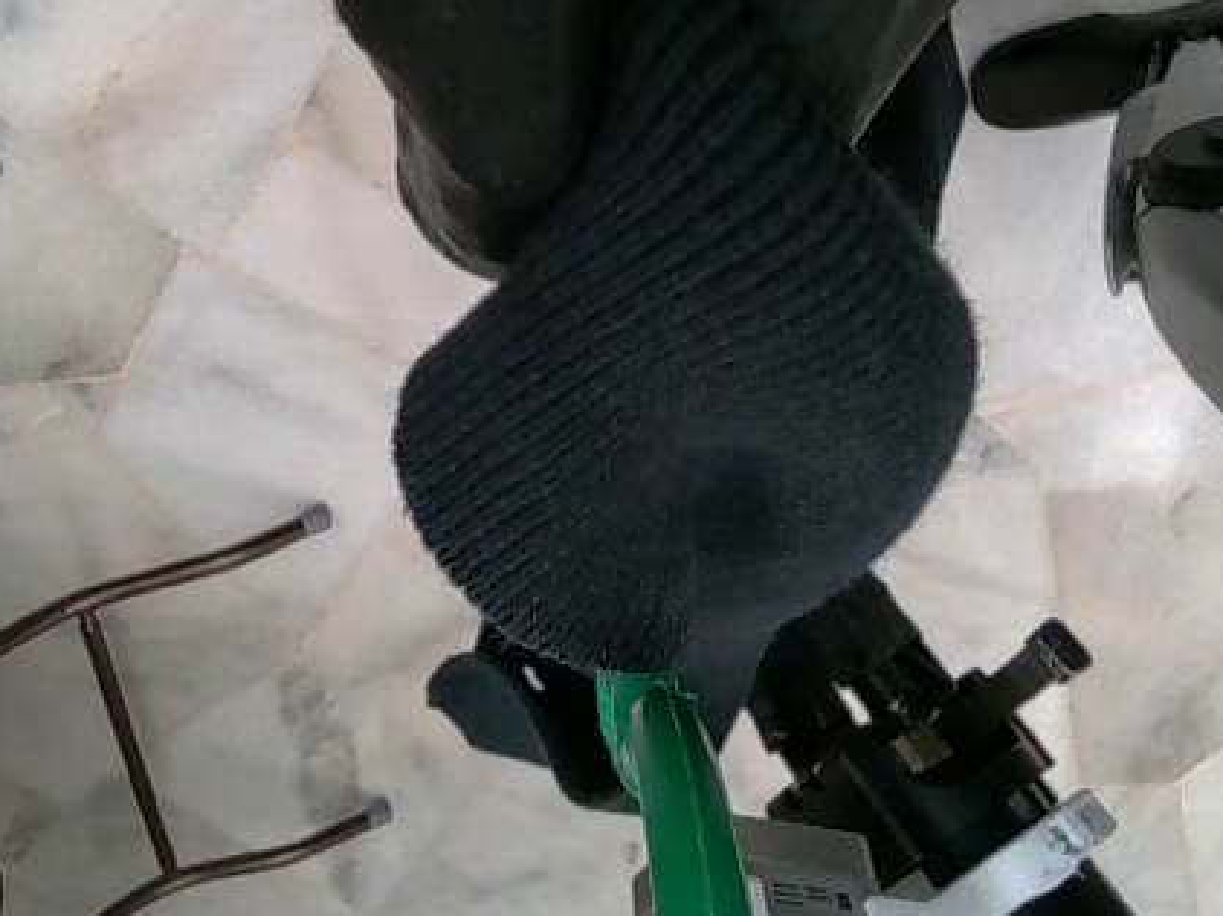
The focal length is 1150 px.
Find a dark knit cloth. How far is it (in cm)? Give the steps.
Location: (699, 407)
Endpoints: (536, 232), (960, 427)
Apparent size = √((960 − 536)² + (427 − 232)²) = 467 px
Actual size ≈ 2.9 cm
Distance = focal length × actual size / apparent size = 1150 × 2.9 / 467 = 7.1 cm
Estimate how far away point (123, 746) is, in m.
1.066
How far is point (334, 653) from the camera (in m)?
1.184
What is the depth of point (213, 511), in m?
1.129
